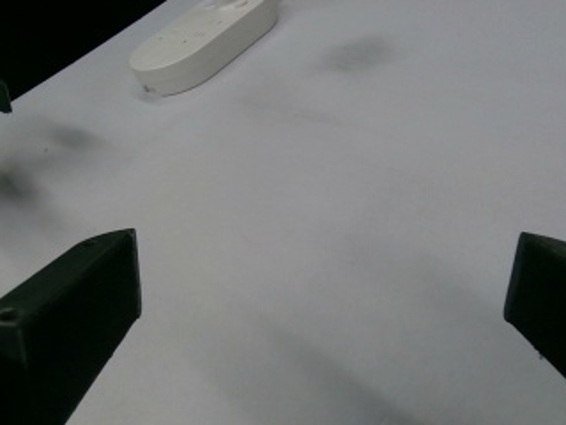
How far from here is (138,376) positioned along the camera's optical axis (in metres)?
0.187

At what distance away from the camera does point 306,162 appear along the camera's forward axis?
25.2 cm

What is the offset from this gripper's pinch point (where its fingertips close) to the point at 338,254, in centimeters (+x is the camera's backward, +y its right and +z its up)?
(-8.5, 2.0, -1.5)

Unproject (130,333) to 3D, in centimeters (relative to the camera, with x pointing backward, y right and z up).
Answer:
(-20.2, -8.1, -6.4)

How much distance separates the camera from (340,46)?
33.8 cm

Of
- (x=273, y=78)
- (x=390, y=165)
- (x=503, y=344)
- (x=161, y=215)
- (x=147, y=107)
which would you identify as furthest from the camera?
(x=147, y=107)

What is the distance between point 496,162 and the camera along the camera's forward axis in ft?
0.672

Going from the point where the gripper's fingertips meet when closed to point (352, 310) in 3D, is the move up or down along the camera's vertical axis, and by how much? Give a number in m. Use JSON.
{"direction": "down", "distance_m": 0.038}

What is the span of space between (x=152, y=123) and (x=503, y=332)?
316 millimetres

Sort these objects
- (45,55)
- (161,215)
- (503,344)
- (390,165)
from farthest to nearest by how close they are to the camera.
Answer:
(45,55), (161,215), (390,165), (503,344)

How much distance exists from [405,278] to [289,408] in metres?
0.076

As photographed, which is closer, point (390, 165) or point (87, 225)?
point (390, 165)

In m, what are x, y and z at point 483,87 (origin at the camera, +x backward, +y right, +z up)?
(-0.246, 0.129, 0.080)

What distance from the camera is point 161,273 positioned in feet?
0.744

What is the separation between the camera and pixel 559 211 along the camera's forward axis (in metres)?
0.176

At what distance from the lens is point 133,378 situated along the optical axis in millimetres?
188

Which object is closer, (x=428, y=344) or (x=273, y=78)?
(x=428, y=344)

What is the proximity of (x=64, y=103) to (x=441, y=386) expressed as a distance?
1.580ft

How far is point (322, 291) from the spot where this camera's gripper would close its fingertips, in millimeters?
82

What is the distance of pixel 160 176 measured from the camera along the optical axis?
0.292m

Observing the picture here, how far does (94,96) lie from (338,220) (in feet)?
1.180

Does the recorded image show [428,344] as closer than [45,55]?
Yes

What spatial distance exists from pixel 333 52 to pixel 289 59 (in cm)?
4.1

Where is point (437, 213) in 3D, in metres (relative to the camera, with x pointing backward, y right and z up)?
(-0.196, 0.079, 0.000)

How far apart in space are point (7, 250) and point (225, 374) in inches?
8.74

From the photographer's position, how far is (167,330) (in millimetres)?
200

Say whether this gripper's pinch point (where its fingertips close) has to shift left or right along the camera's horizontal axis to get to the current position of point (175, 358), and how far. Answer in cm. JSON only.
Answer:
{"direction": "left", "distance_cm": 6.1}
